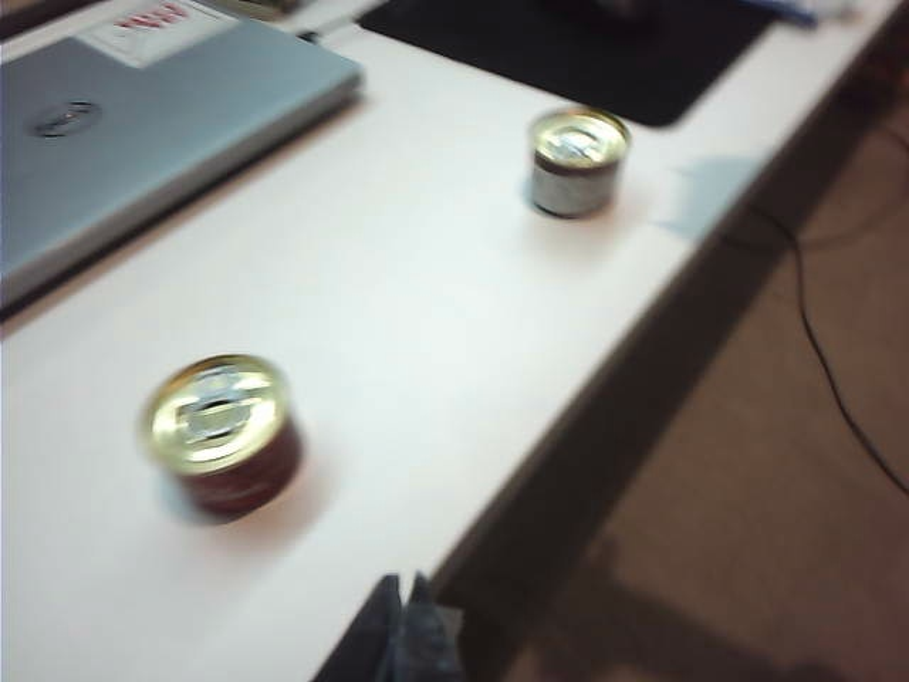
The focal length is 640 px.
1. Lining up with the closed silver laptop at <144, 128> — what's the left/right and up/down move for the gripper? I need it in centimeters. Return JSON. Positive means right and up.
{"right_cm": -19.2, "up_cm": 0.2}
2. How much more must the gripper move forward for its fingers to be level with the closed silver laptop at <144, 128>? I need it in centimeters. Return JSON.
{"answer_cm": 34.5}
